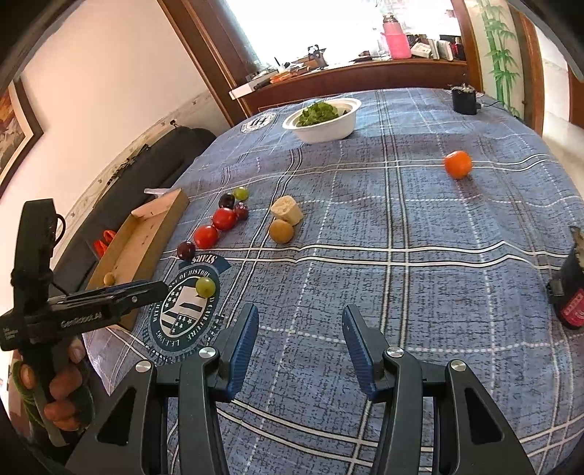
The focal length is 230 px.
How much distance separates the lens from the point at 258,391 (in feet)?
0.486

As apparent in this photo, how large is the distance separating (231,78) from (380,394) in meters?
1.503

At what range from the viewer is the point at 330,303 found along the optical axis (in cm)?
17.9

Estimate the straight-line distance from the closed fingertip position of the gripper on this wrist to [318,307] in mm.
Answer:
55

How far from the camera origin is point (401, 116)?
36.3 cm

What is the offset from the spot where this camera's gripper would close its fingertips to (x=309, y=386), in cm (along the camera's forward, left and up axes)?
(1.1, -0.7, -6.0)

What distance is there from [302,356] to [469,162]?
0.872 feet

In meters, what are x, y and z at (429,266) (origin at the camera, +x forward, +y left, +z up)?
(0.165, -0.109, -0.013)

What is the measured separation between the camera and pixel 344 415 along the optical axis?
118 mm

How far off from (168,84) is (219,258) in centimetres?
172.2

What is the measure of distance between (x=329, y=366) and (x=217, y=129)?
181.1 cm

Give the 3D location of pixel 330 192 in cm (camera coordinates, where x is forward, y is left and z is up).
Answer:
(27.6, -4.0, 7.4)

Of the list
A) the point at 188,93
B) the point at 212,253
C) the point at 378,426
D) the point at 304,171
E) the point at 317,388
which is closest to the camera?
the point at 378,426

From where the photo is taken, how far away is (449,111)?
321mm

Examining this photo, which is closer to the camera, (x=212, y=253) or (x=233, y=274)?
(x=233, y=274)

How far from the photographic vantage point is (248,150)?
0.501 m

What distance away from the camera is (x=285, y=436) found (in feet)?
0.386

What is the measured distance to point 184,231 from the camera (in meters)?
0.362

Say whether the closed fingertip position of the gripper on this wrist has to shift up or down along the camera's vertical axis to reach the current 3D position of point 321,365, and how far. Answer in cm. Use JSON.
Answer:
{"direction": "down", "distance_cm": 4.6}

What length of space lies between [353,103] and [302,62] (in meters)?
0.837

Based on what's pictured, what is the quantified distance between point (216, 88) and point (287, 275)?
1587mm

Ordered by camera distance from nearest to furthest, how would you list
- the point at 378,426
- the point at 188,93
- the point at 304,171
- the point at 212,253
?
the point at 378,426
the point at 212,253
the point at 304,171
the point at 188,93

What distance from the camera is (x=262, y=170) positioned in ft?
1.277

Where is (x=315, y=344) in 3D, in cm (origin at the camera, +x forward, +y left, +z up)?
(16.1, -1.3, -7.1)

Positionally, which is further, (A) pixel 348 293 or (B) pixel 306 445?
(A) pixel 348 293

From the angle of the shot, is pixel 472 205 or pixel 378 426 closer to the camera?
pixel 378 426

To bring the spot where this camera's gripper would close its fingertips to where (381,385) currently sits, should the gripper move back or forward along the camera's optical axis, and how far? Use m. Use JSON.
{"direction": "back", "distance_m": 0.065}
